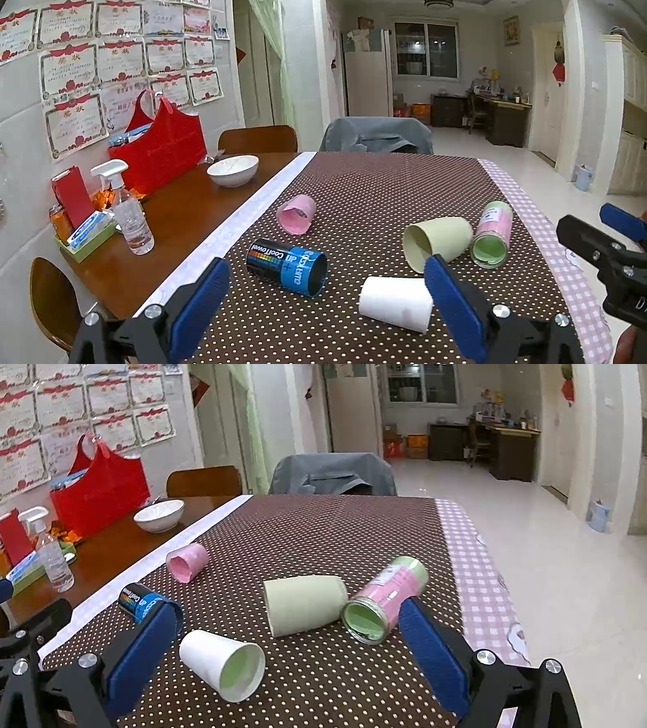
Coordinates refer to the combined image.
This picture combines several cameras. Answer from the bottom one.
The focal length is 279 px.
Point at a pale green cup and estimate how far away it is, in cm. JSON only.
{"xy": [304, 605], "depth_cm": 33.6}
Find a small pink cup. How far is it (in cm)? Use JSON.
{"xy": [186, 562], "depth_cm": 49.1}
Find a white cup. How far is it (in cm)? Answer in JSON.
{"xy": [223, 664], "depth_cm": 24.5}
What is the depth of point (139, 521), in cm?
74.6
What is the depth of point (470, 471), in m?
3.352
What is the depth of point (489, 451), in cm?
317.2
